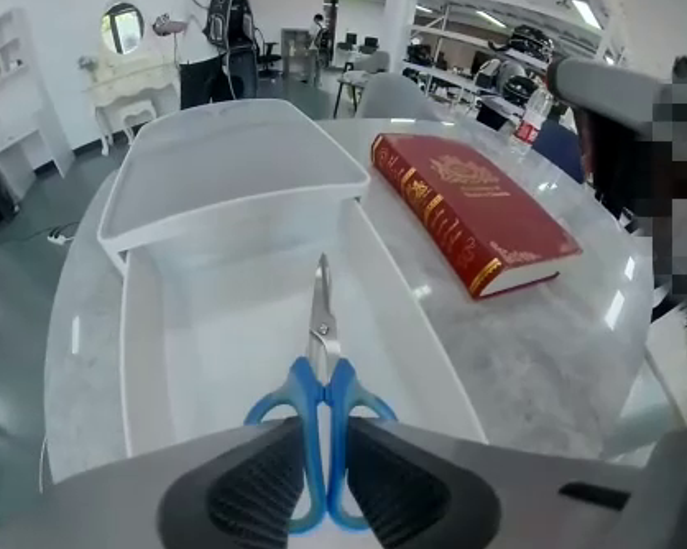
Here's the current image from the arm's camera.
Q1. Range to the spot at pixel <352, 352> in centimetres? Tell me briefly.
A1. It's about 17.2 cm away.

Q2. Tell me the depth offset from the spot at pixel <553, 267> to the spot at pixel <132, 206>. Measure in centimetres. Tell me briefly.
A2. Depth difference is -10.5 cm.

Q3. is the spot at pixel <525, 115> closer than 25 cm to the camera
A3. no

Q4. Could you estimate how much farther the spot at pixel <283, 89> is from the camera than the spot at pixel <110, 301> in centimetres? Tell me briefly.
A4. 345.6 cm behind.

